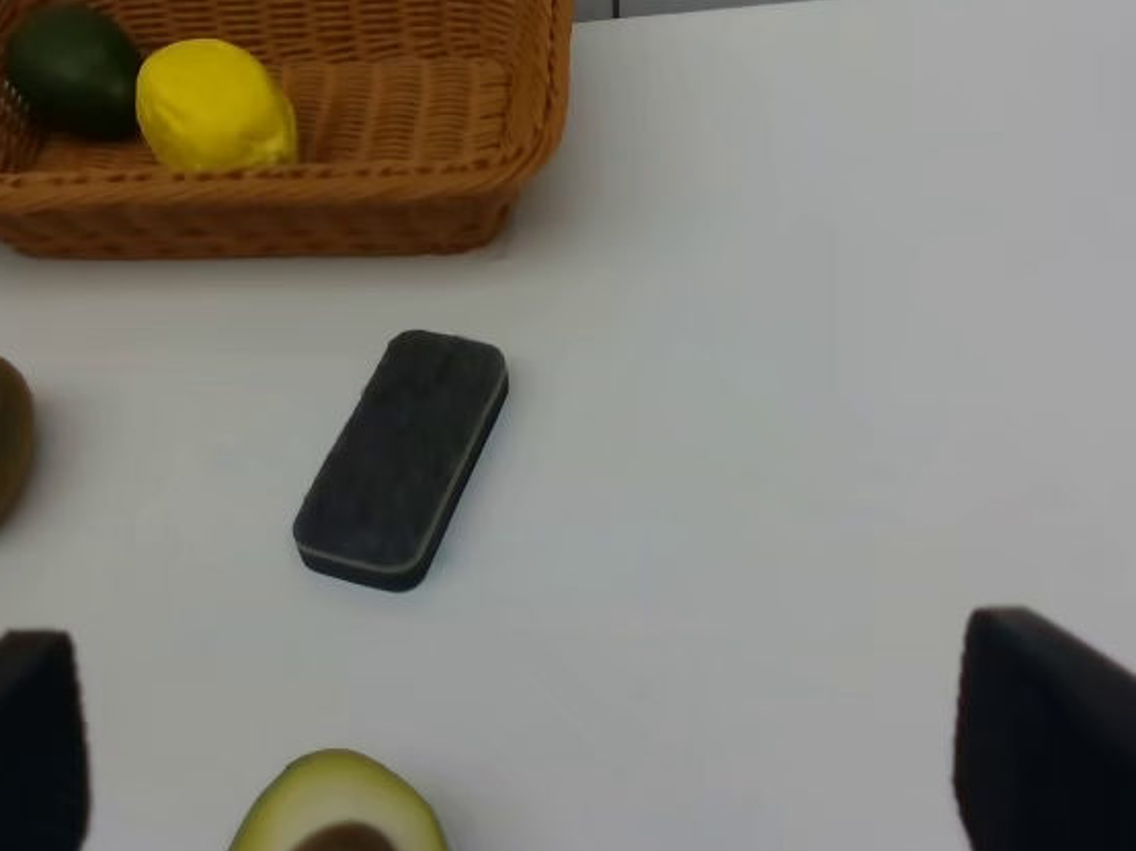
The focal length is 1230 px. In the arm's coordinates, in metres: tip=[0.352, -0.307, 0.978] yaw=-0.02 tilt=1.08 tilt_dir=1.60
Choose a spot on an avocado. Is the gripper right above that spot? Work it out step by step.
Avocado: at (335, 806)
Where the gripper would land: below the picture
Offset right in the picture ≈ -0.067 m
Offset up in the picture ≈ 0.080 m
Picture right, in the arm's axes = (cos(yaw), sin(yaw)) = (cos(-0.02), sin(-0.02)) = (1.000, -0.020)
Picture up, in the arm's axes = (-sin(yaw), cos(yaw)) = (0.020, 1.000)
Move = offset right · picture right + offset up · picture up = -0.067 · (1.000, -0.020) + 0.080 · (0.020, 1.000) = (-0.065, 0.081) m
Goal = tip + move = (0.352, -0.307) + (-0.065, 0.081) = (0.287, -0.226) m
Length of the move = √((-0.065)² + 0.081²) = 0.104 m
Lined up (within 0.02 m)? 0.104 ≥ 0.02, so no
